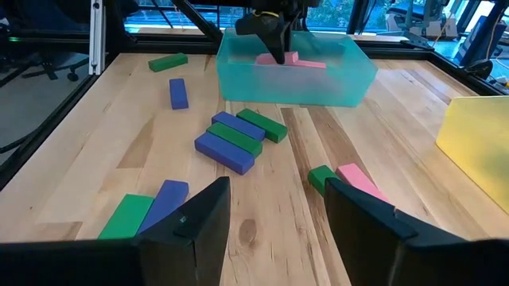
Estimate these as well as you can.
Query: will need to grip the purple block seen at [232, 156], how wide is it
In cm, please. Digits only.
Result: 2.7
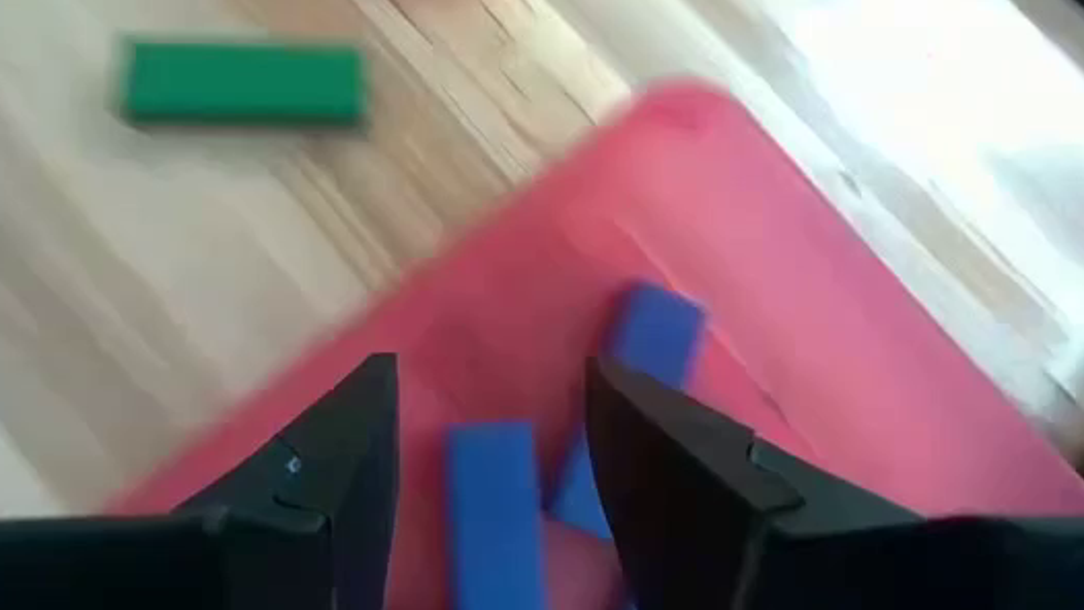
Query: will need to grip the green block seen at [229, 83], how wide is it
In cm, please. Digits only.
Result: 2.4
